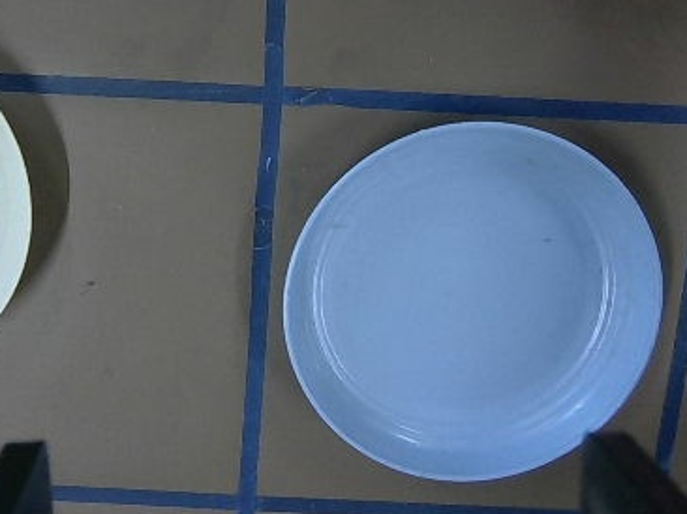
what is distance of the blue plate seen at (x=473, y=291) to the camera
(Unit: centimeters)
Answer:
47.7 cm
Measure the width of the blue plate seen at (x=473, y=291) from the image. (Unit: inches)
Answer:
7.8 in
